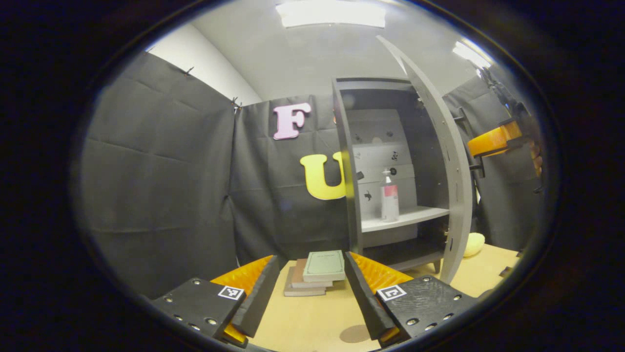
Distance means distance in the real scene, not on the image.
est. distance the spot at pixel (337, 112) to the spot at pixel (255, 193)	74.6 cm
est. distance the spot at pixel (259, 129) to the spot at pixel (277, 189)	54.0 cm
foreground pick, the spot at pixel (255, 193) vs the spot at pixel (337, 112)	the spot at pixel (337, 112)
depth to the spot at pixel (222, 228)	81.1 cm
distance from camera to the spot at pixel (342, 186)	93.2 cm
